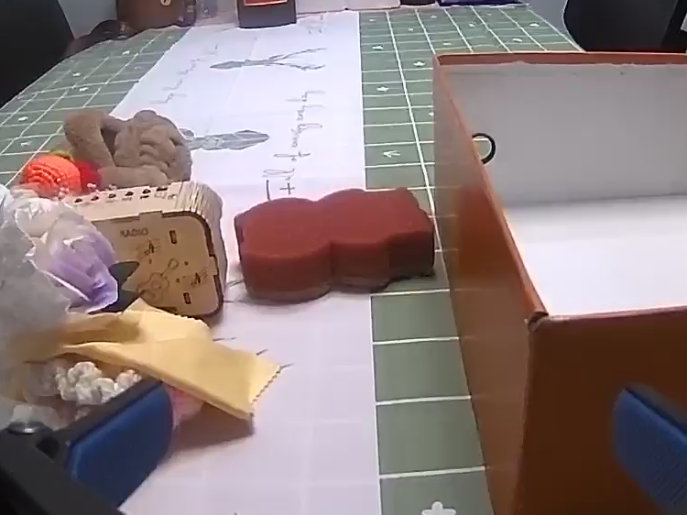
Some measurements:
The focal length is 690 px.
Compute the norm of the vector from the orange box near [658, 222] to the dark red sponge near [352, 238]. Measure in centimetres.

22.7

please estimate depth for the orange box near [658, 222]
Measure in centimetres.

47.4

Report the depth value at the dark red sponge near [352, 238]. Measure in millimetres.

404

